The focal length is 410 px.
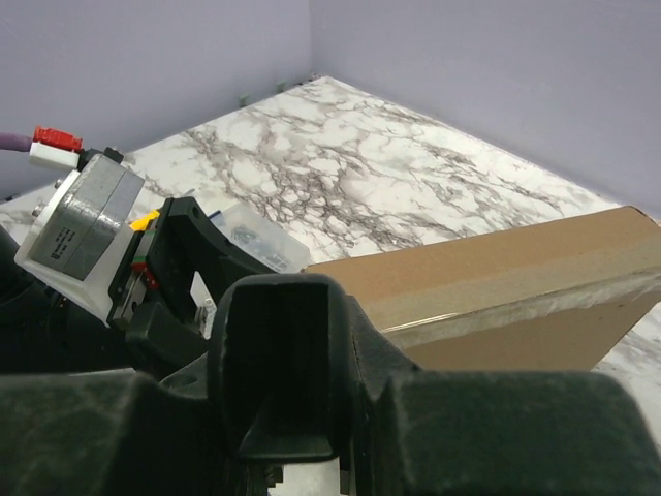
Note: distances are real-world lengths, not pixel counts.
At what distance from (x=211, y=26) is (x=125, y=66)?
17.6 centimetres

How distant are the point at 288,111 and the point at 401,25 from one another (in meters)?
0.26

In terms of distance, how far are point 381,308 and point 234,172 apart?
19.11 inches

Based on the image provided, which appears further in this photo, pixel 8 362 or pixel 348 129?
pixel 348 129

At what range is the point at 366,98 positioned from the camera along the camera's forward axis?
0.84 m

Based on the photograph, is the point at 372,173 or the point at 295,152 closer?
the point at 372,173

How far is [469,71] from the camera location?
26.89 inches

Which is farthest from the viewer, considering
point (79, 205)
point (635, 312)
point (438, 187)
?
point (438, 187)

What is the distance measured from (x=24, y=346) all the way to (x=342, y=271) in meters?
0.18

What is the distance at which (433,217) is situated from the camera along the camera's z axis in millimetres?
572

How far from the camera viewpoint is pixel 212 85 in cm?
80.4

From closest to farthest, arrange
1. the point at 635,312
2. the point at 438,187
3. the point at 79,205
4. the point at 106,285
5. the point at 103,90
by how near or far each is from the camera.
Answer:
the point at 79,205 < the point at 106,285 < the point at 635,312 < the point at 438,187 < the point at 103,90

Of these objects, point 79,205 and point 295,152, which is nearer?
point 79,205

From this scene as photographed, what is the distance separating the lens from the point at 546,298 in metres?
0.25

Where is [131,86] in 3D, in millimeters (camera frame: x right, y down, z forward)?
(-353, -288, 700)

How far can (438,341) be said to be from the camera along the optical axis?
0.788 feet

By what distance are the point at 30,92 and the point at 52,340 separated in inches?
22.36

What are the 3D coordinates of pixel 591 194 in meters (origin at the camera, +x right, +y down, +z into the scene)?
(0.393, -0.086, 0.611)

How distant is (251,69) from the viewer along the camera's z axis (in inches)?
33.41

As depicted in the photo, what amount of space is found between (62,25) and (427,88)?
23.73 inches

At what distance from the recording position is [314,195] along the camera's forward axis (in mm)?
608

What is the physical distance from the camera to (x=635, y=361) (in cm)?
41.4

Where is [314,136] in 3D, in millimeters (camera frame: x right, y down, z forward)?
(-35, -205, 729)
